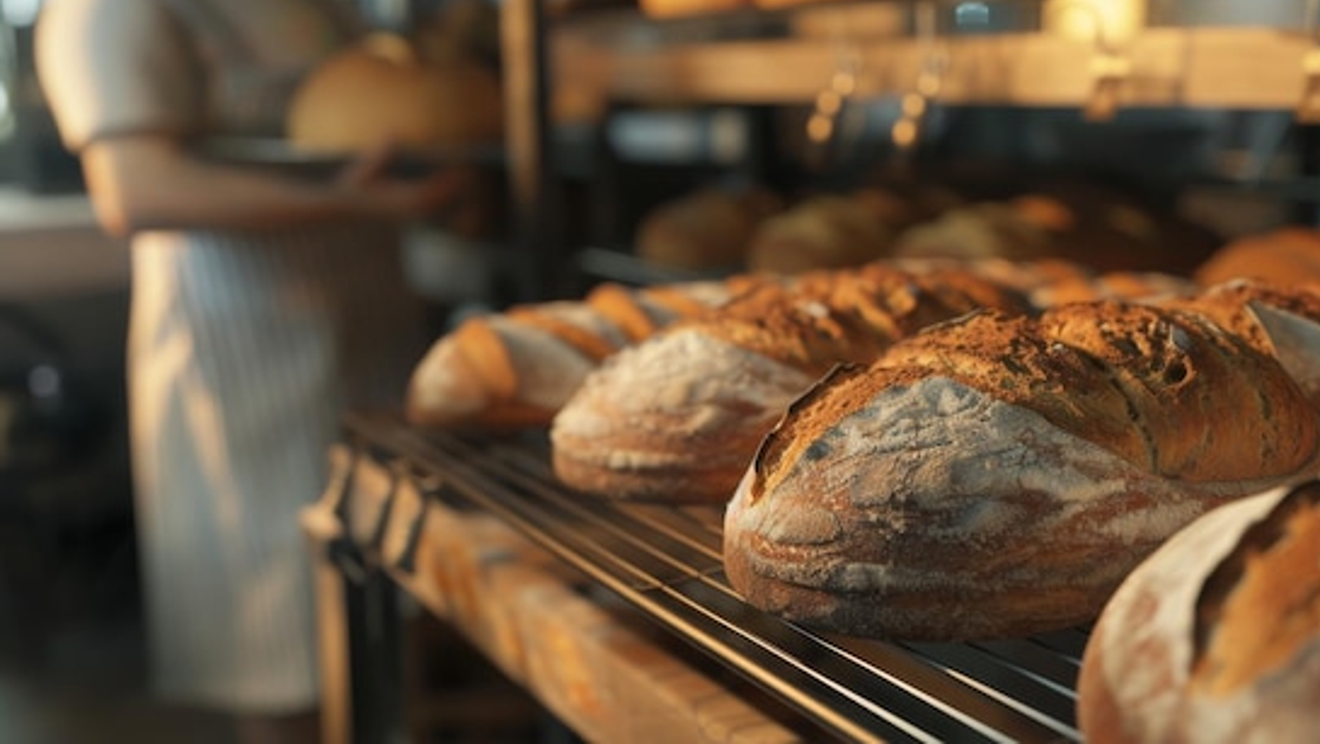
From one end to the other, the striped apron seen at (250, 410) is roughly 0.85 m.
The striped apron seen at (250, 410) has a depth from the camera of 2.72 m.
